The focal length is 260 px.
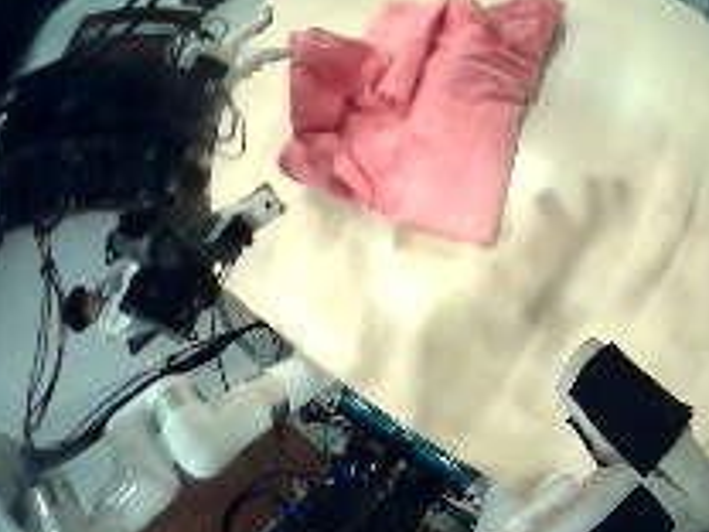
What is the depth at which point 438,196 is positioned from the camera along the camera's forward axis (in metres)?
0.231

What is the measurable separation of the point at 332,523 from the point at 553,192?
89.6 centimetres

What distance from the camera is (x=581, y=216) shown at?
7.44 inches

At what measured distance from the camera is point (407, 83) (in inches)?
8.65

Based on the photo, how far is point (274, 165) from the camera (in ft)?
1.471

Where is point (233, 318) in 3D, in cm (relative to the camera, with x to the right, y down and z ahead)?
(-103.2, 40.7, 208.4)

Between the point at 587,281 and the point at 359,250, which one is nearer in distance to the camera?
the point at 587,281

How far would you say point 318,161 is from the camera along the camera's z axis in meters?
0.302

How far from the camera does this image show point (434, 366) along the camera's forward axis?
1.007ft

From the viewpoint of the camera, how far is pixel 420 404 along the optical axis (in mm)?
327

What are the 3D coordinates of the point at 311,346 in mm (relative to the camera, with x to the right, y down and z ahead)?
(-81, 142, 453)

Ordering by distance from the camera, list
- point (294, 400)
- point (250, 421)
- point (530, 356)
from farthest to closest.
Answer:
point (294, 400) → point (250, 421) → point (530, 356)

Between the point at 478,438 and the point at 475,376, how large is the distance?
0.102 meters

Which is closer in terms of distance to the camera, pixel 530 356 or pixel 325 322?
pixel 530 356

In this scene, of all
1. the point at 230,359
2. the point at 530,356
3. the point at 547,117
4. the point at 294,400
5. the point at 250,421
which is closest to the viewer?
the point at 547,117

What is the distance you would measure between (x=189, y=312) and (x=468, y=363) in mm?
295

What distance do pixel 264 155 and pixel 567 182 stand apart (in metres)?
0.470

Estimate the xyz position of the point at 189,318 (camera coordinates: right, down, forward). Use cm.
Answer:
(-12.7, 3.4, 17.9)

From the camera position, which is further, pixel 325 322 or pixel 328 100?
pixel 325 322

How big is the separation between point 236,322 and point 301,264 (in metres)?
1.933

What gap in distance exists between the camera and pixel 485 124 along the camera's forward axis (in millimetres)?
200

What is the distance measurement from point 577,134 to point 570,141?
0.011 m

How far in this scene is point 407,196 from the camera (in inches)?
9.71
